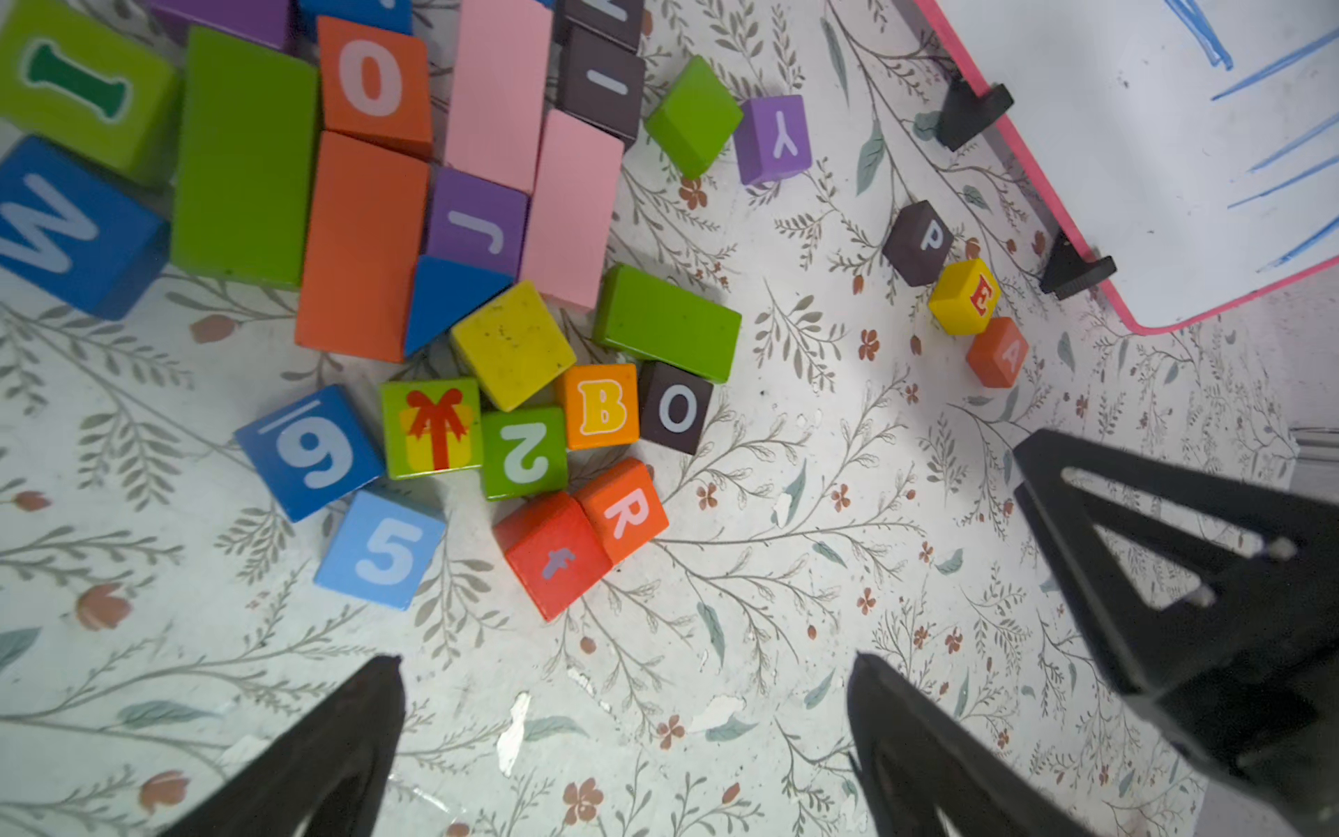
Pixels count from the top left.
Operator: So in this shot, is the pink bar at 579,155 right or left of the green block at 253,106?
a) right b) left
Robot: a
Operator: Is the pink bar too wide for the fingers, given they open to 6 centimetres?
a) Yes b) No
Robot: b
